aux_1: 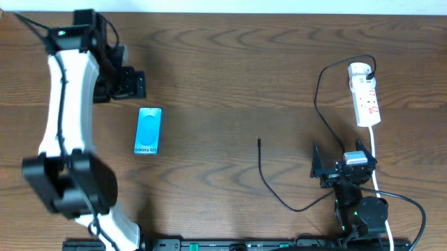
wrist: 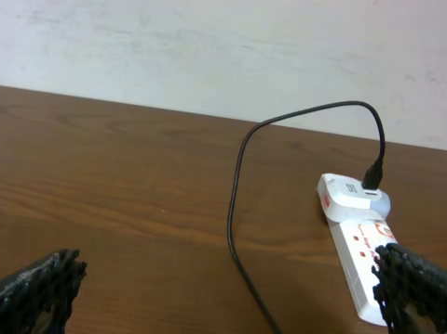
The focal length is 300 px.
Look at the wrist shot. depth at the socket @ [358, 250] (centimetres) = 30.3
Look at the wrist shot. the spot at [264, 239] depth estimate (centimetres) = 33.4
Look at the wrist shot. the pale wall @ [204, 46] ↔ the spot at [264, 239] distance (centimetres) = 37.8
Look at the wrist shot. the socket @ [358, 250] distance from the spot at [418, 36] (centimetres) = 42.5
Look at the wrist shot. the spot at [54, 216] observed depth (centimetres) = 32.9
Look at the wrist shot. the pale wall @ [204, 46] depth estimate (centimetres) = 54.9
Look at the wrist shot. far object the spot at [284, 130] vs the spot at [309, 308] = spot at [284, 130]
